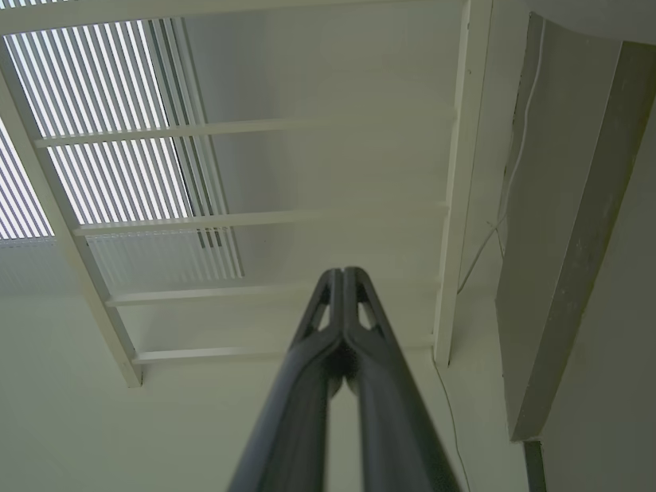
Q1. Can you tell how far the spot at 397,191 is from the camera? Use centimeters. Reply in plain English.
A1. From the lens, the spot at 397,191 is about 103.7 centimeters away.

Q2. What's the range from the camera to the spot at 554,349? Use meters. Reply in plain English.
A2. The distance from the camera to the spot at 554,349 is 0.811 meters.

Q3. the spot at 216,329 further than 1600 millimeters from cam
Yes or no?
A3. no

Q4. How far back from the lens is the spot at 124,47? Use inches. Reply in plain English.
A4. Looking through the camera, the spot at 124,47 is about 28.8 inches away.

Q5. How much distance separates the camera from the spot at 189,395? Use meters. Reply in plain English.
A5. The estimated depth of the spot at 189,395 from the camera is 1.045 meters.

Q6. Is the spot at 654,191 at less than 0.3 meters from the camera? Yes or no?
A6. no

